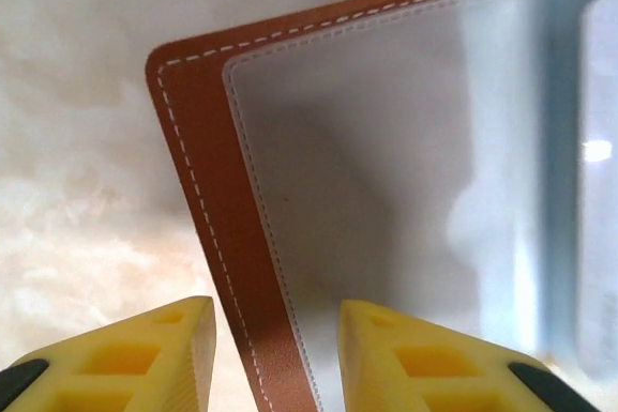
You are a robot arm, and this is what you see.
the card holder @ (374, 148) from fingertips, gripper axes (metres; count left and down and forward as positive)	(-0.02, -0.03, 0.02)
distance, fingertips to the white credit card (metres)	0.07
